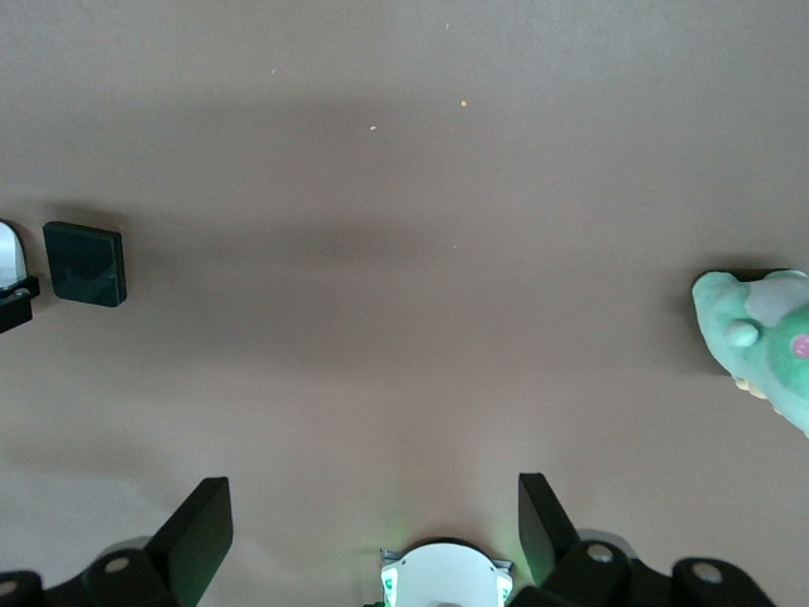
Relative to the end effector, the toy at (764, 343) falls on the right.
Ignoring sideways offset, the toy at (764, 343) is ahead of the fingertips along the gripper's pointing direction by twenty-three centimetres.
